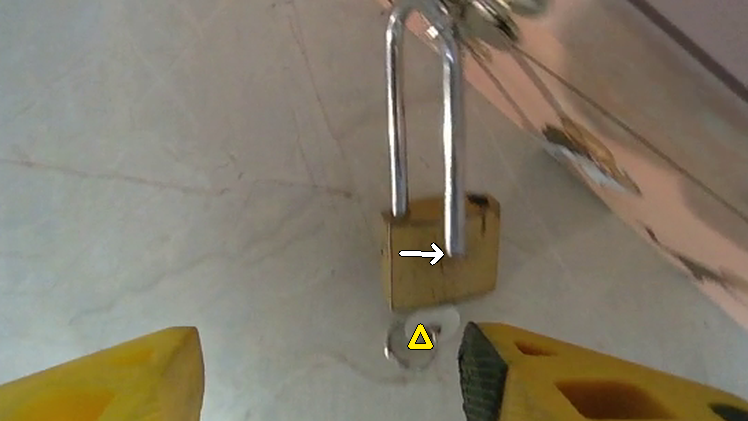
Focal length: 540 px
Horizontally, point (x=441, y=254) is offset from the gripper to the right.
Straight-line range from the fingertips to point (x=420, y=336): 65 mm.
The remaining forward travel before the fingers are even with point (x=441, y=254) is 40 mm.
